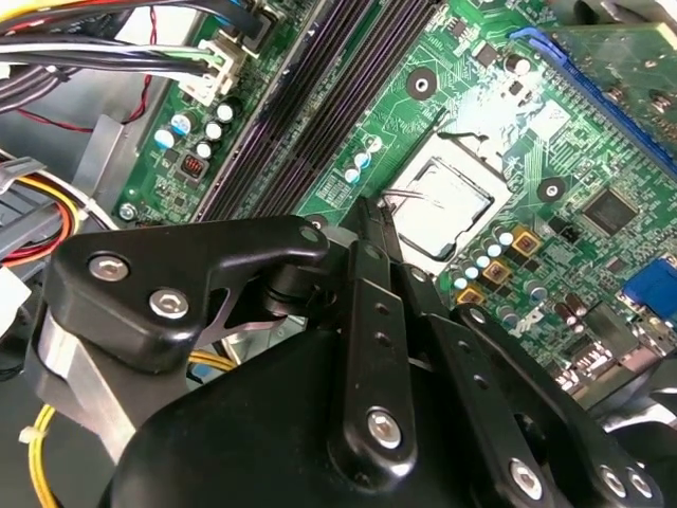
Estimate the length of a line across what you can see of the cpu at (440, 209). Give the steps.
Actual size ≈ 4.5 cm
Endpoints: (398, 175), (473, 236)
Size in pixels = √((473 - 398)² + (236 - 175)²) = 97 px
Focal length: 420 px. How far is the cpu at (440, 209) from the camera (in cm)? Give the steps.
Distance = focal length · actual size / size in pixels = 420 · 4.5 / 97 = 19.5 cm
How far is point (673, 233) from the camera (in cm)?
19.4
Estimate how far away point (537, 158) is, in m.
0.18
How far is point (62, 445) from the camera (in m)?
0.21
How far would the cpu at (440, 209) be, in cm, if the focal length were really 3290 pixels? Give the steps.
Distance = focal length · actual size / size in pixels = 3290 · 4.5 / 97 = 152.6 cm
